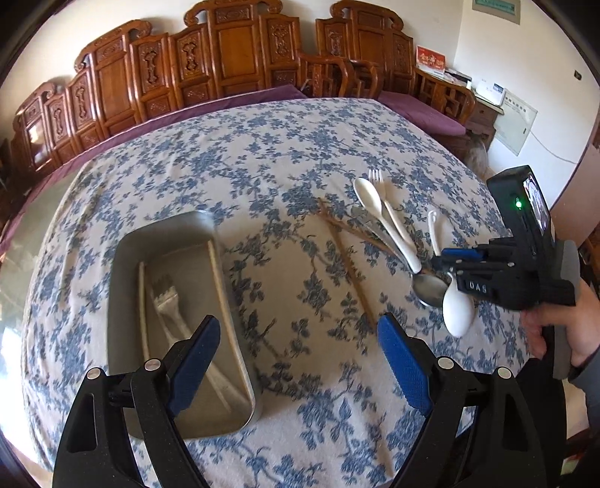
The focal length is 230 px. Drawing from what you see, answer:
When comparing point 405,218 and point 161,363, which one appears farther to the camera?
point 405,218

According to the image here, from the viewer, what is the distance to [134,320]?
7.47 inches

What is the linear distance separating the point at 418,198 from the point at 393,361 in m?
0.306

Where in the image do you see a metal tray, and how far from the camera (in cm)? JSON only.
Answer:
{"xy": [165, 240], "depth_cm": 23.3}

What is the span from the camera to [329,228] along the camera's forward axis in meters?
0.279

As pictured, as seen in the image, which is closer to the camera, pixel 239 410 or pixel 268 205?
pixel 239 410

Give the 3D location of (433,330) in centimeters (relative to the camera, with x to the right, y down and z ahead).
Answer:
(14.0, 7.9, 20.3)

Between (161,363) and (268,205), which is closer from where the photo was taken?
(161,363)

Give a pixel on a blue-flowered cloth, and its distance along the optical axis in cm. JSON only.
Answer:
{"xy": [263, 158], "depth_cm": 37.0}

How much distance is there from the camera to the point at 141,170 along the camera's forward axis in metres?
0.367

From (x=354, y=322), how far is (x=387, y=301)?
0.139 ft

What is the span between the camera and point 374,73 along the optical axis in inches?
24.59

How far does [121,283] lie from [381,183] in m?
0.369

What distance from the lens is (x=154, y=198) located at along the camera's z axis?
1.028ft

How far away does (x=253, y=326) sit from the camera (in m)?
0.207

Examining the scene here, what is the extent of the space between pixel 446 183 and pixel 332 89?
2.186 feet

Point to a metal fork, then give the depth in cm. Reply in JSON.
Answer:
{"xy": [169, 300], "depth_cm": 19.8}

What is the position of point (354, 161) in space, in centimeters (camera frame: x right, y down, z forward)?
(9.4, -16.2, 37.0)

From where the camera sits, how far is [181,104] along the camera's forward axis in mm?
909

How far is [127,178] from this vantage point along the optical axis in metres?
0.356
